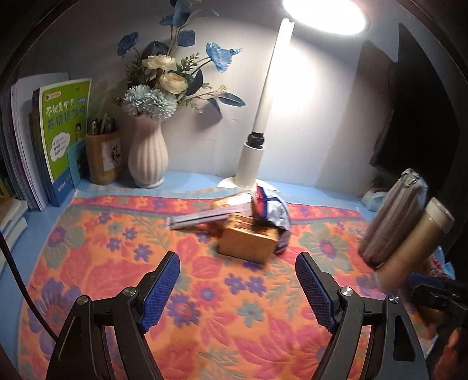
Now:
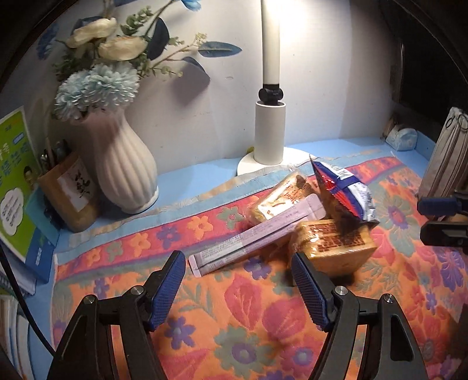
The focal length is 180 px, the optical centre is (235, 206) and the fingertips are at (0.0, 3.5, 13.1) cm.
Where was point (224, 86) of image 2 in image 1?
[230, 125]
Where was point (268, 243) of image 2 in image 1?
[211, 221]
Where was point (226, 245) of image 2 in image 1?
[190, 216]
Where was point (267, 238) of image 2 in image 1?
[212, 218]
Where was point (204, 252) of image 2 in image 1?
[176, 217]
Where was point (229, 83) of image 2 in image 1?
[234, 124]
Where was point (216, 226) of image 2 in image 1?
[189, 208]
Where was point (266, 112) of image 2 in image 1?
[247, 151]
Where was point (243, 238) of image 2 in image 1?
[200, 214]
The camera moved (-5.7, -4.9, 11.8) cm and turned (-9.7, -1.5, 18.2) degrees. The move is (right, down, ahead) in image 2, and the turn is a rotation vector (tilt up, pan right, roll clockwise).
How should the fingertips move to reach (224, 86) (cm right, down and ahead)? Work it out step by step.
Same point in image 1: (230, 125)
Lens distortion: too large to triangulate
Estimated depth ≈ 25.1 cm
Right of the camera ≈ -1.8 cm
Down from the camera ≈ -20.1 cm
Offset = (right, down, depth) - fingertips = (-1.8, -20.1, 25.1) - (0.0, 3.5, 13.1) = (-1.8, -23.6, 12.0) cm
Between the fingers? no
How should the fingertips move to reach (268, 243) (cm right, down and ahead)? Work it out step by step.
Same point in image 1: (211, 221)
Lens distortion: small
Corrected for the turn = (211, 221) rotated by (9.7, 1.5, -18.2) degrees = (217, 197)
Parallax in x = 217 - 268 = -51 px
Pixels from centre = 217 - 235 = -18 px
Depth = (focal length * move right - pixels from centre * move ahead) / parallax = (180 * (-5.7) - (-18) * 11.8) / (-51) = (-1026 - (-212.4)) / (-51) = -813.6 / (-51) = 16.0 cm
Right of the camera = (x - centre x) * depth / focal length = (268 - 235) * 16.0 / 180 = 2.9 cm
Down from the camera = (y - centre y) * depth / focal length = (243 - 206) * 16.0 / 180 = 3.3 cm
Offset = (right, down, depth) - fingertips = (2.9, 3.3, 16.0) - (0.0, 3.5, 13.1) = (2.9, -0.2, 2.9) cm
Between the fingers? no
